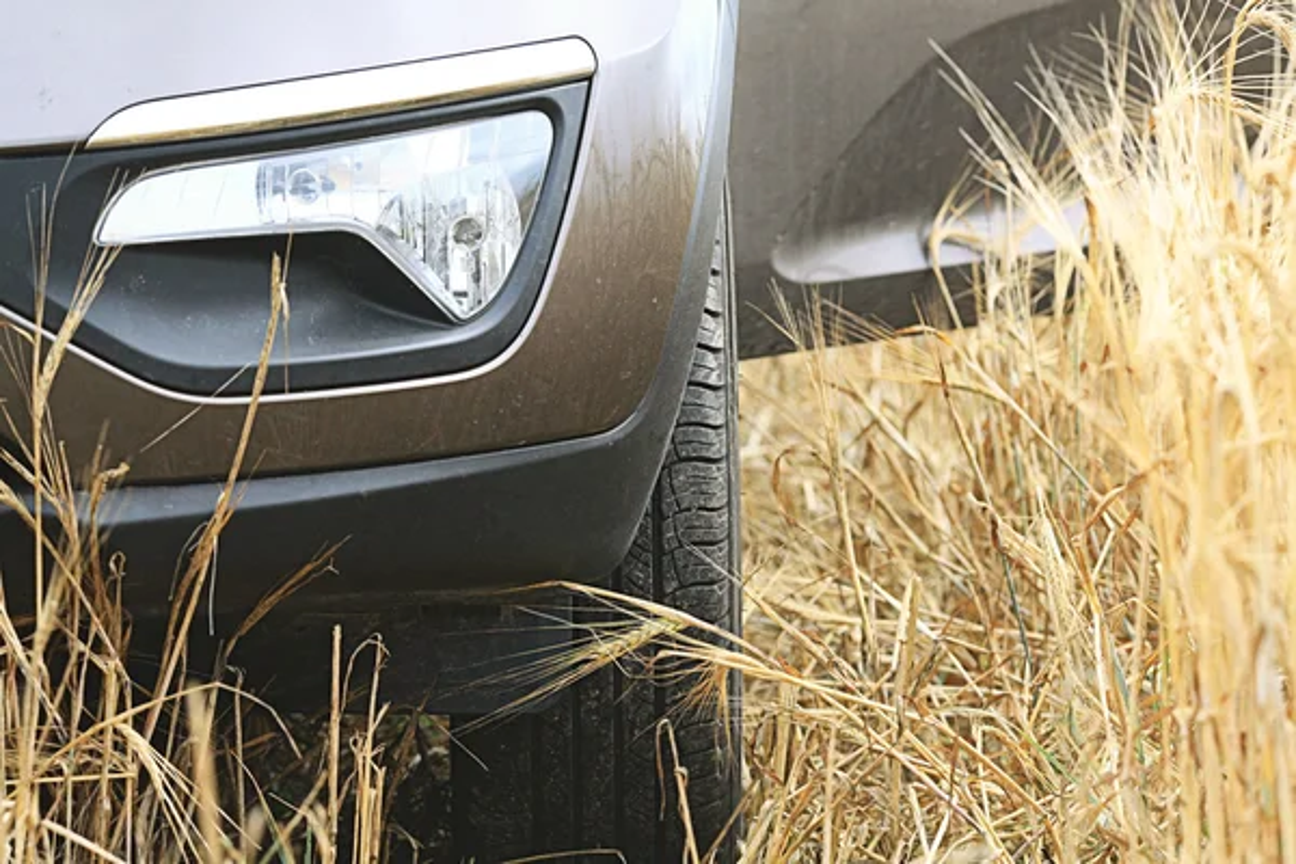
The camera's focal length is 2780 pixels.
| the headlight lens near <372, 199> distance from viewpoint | 2.09 metres |
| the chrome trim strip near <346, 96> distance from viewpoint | 2.07 metres |
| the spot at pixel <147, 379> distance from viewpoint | 2.08 metres |
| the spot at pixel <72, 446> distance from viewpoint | 2.09 metres |
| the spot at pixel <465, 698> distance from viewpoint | 2.32 metres |
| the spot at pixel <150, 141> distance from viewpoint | 2.06 metres |
